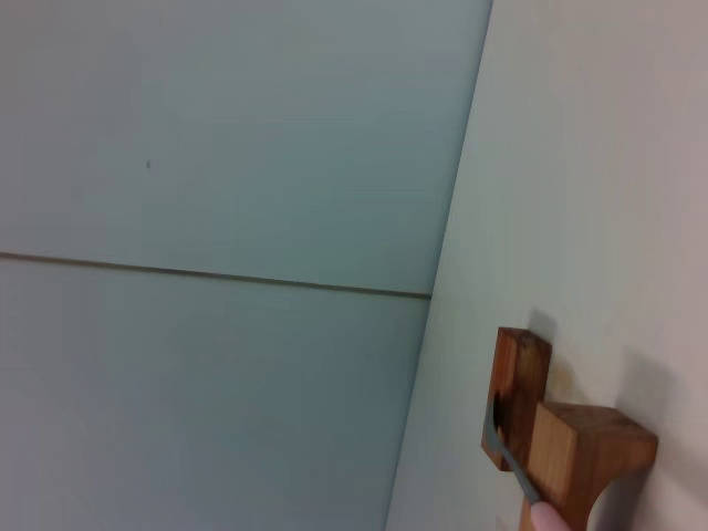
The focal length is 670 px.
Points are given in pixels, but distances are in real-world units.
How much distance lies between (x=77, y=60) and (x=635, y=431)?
14.20 inches

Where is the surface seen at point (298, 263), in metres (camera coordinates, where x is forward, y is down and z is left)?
(0.448, -0.002, 0.043)

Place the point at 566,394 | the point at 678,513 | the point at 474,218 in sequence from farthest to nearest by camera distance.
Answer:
the point at 474,218
the point at 566,394
the point at 678,513

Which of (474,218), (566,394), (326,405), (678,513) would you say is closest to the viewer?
(678,513)

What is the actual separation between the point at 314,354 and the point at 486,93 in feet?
0.682

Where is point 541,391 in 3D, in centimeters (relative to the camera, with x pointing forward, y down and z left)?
(28.1, 5.2, -7.5)

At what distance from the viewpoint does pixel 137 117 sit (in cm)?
41.2

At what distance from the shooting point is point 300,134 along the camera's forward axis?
42.5 centimetres

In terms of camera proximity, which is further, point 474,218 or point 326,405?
point 326,405

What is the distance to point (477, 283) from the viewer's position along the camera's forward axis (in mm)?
380

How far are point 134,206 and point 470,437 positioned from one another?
24.9 centimetres

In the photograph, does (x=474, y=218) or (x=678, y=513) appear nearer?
(x=678, y=513)

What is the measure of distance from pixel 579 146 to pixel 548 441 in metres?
0.129

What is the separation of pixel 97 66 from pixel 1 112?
0.209ft

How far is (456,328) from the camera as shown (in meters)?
0.406

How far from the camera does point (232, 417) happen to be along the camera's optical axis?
0.476 metres

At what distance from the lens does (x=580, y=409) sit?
22.3 centimetres

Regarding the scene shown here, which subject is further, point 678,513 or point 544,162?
point 544,162

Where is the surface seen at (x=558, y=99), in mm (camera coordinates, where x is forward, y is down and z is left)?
(310, -77, -90)

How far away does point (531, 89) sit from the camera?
0.341m

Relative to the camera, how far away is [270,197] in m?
0.434

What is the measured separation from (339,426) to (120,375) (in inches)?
6.17

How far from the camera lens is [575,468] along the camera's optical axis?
203 mm
